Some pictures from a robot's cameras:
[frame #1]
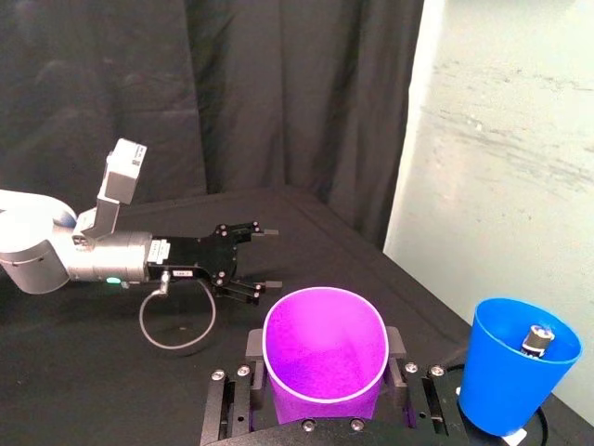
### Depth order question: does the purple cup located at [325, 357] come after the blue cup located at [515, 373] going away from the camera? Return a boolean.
False

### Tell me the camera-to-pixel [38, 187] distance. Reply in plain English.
Pixel [38, 187] is at a depth of 72.2 centimeters.

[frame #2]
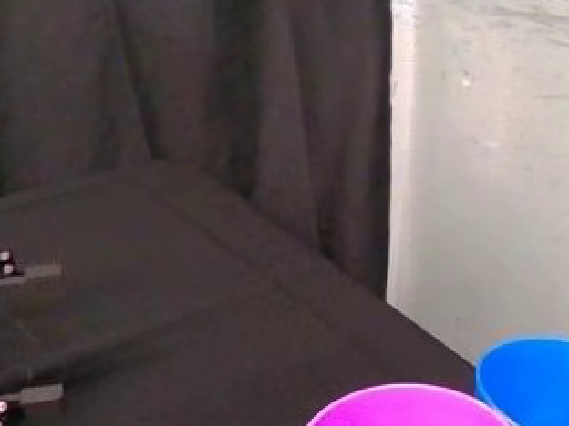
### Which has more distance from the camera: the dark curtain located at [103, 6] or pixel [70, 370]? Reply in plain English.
From the camera's viewpoint, the farther of pixel [70, 370] and the dark curtain located at [103, 6] is the dark curtain located at [103, 6].

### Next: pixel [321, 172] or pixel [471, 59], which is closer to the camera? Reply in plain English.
Of pixel [471, 59] and pixel [321, 172], the one nearer the lens is pixel [471, 59].

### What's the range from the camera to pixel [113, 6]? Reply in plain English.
Pixel [113, 6] has a depth from the camera of 78.1 centimeters.

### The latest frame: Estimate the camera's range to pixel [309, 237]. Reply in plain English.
The estimated depth of pixel [309, 237] from the camera is 97.3 centimeters.

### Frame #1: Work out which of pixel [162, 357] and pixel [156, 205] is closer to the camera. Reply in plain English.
Of pixel [162, 357] and pixel [156, 205], the camera is closer to pixel [162, 357].

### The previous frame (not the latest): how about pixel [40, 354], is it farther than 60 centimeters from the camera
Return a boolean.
False

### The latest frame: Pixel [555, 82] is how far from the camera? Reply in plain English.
The range from the camera to pixel [555, 82] is 71.6 centimeters.

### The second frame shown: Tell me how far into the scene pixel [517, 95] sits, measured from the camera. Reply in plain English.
The camera sees pixel [517, 95] at a depth of 76.7 centimeters.

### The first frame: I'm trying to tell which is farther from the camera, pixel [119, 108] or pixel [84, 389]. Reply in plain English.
Between pixel [119, 108] and pixel [84, 389], the more distant from the lens is pixel [119, 108].

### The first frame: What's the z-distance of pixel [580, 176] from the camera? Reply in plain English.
Relative to the camera, pixel [580, 176] sits at a depth of 60.6 centimeters.

